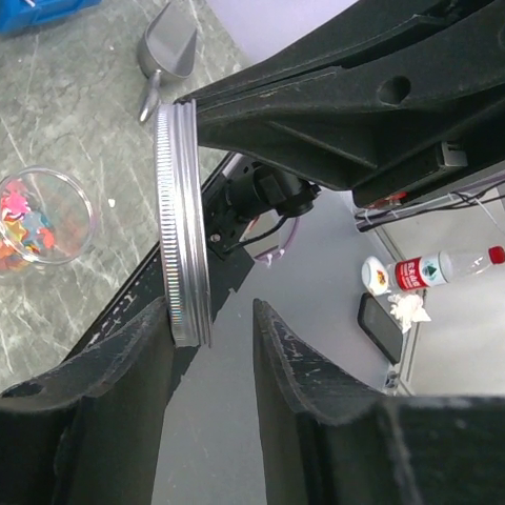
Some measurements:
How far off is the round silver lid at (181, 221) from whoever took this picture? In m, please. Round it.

0.13 meters

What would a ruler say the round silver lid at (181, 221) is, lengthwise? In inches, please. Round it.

3 inches

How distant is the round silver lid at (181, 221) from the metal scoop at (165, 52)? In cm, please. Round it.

58 centimeters

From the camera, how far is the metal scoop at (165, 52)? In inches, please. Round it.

25 inches

